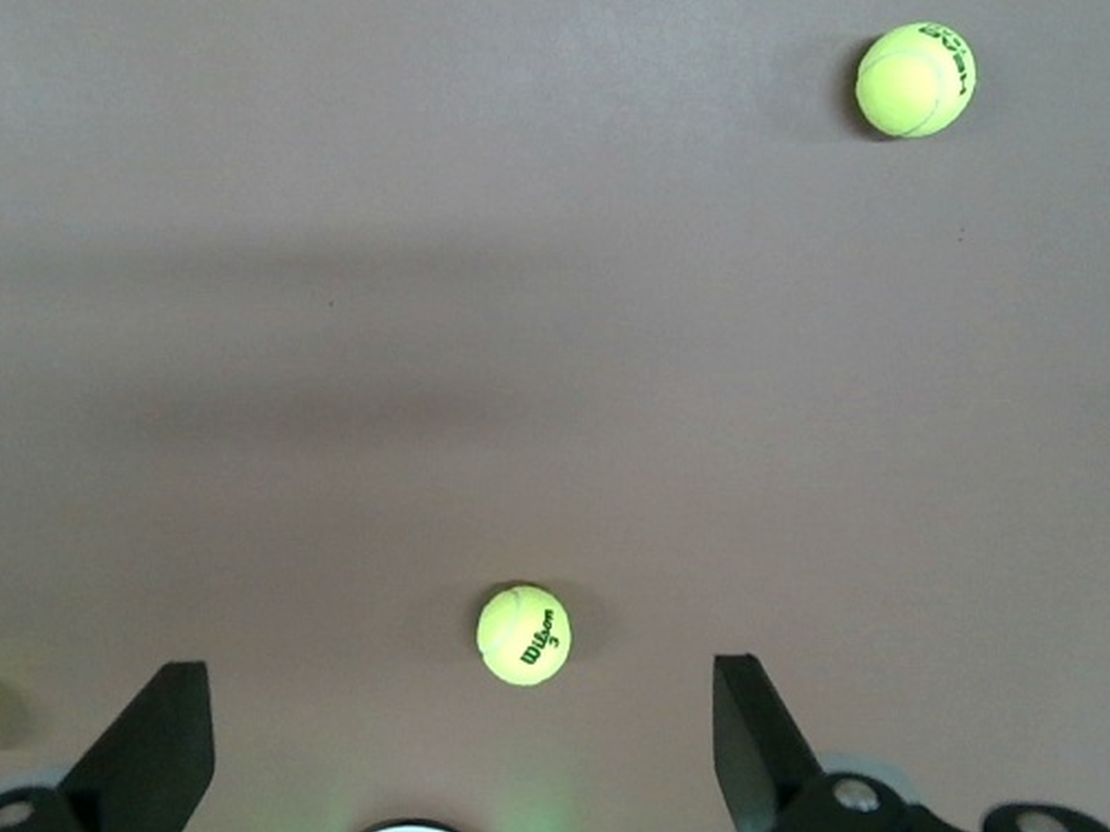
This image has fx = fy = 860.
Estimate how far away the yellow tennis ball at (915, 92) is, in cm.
49.9
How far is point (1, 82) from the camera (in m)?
0.558
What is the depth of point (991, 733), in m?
0.681
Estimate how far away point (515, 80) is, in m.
0.554
